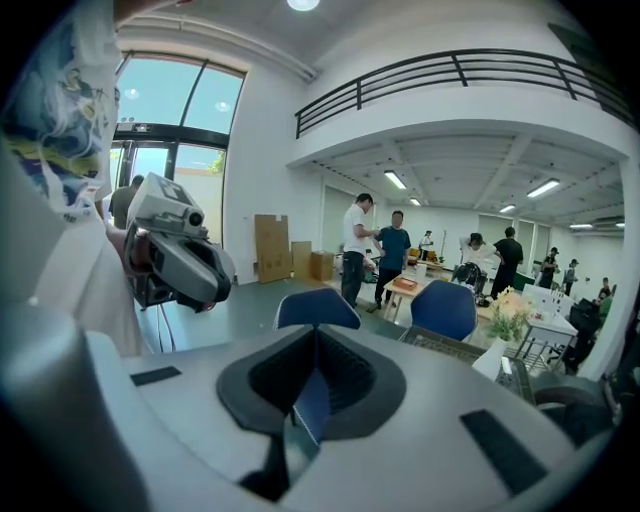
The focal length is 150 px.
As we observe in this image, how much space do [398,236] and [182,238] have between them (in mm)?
2789

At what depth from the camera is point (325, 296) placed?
733 millimetres

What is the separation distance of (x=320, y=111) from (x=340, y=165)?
139.9 centimetres

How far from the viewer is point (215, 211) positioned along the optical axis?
2477mm

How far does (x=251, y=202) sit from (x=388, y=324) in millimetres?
3042

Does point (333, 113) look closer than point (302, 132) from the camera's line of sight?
Yes

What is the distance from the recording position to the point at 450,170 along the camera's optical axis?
2.478 meters

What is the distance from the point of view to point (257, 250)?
270.0cm

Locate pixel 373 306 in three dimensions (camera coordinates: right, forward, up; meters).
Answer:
(0.900, 2.426, -0.862)

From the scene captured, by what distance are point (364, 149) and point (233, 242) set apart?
3044mm

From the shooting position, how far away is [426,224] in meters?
5.350

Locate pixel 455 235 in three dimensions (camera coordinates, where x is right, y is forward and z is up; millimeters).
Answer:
(5142, 4652, 770)

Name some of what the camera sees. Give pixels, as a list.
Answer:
- flowers [509,307]

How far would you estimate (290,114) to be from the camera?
2605 millimetres

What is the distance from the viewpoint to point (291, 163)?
113.21 inches

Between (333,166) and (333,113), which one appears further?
(333,166)

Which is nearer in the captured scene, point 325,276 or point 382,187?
point 325,276

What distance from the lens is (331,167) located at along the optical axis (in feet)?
12.129
